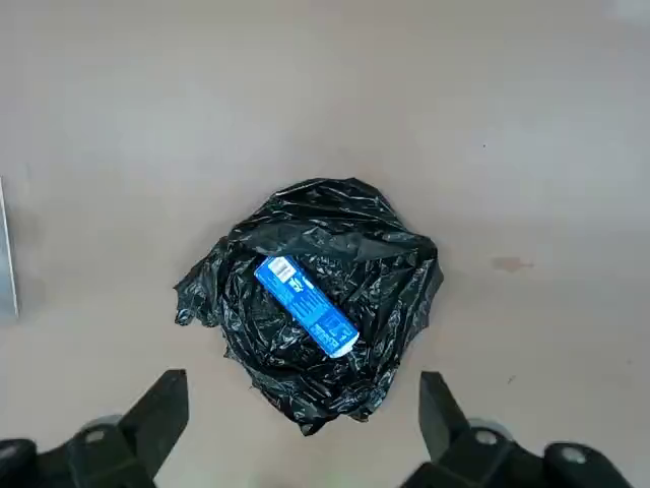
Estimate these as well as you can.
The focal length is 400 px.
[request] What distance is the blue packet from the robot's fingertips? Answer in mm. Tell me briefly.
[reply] Estimated at 429 millimeters.
